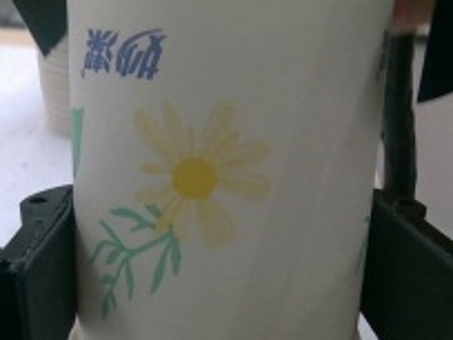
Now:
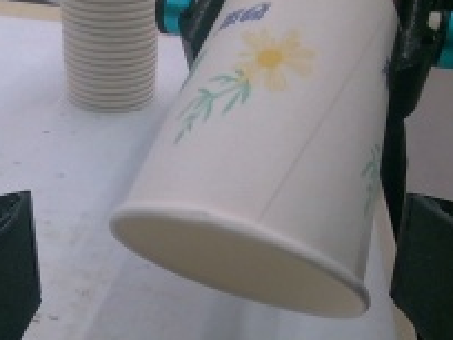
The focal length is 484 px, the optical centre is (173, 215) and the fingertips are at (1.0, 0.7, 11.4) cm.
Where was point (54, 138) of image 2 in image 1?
[32, 171]
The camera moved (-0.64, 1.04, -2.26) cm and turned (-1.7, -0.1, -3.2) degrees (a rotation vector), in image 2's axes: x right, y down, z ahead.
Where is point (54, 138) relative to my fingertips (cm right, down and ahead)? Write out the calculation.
Same point in image 1: (32, 171)
Lens distortion: small
Corrected for the turn = (32, 171) rotated by (1.7, 0.1, 3.2) degrees = (36, 149)
Disparity in x = 36 - 54 = -18 px
Pixels from centre = 36 - 173 = -137 px
Depth = (focal length × move right - pixels from centre × move ahead) / disparity = (484 × (-0.64) - (-137) × (-2.26)) / (-18) = (-309.76 - 309.62) / (-18) = -619.38 / (-18) = 34.4 cm
Right of the camera = (x - centre x) × depth / focal length = (54 - 173) × 34.4 / 484 = -8.5 cm
Down from the camera = (y - centre y) × depth / focal length = (138 - 215) × 34.4 / 484 = -5.5 cm
Offset = (right, down, depth) - fingertips = (-8.5, -5.5, 34.4) - (1.0, 0.7, 11.4) = (-9.5, -6.2, 23.0) cm
Would the fingertips close on that exact spot? no
